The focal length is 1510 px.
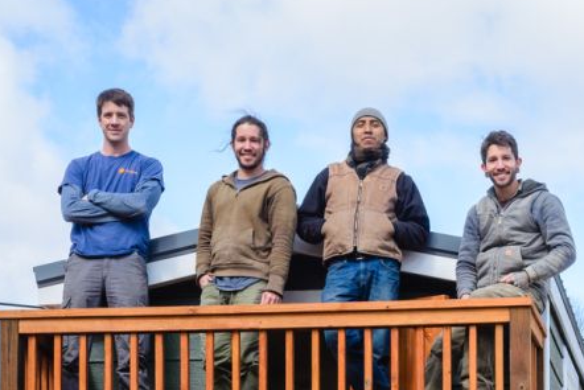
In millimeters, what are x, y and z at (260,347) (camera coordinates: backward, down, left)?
(-8520, 861, 176)

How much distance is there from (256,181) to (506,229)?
1.51m

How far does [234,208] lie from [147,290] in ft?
2.61

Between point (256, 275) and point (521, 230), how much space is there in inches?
62.3

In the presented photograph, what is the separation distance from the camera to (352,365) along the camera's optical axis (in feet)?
28.8

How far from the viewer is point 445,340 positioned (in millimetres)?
8302

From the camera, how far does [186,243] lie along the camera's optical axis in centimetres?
951

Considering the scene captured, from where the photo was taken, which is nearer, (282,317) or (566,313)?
(282,317)

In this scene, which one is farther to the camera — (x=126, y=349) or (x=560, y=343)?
(x=560, y=343)

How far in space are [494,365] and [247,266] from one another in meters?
1.61

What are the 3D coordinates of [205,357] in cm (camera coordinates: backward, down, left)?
(-886, 96, 51)

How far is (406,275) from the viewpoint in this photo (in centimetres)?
977

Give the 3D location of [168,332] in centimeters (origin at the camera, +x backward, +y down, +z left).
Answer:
(-854, 78, 70)

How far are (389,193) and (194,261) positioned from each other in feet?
4.58

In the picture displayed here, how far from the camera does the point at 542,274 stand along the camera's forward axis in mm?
8589

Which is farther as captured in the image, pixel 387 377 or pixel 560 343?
pixel 560 343

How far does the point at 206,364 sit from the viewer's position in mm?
8597

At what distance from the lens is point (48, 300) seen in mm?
9771

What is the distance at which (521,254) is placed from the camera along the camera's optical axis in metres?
8.78

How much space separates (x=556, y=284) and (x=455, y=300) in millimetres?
2145

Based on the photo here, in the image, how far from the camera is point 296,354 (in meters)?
9.72
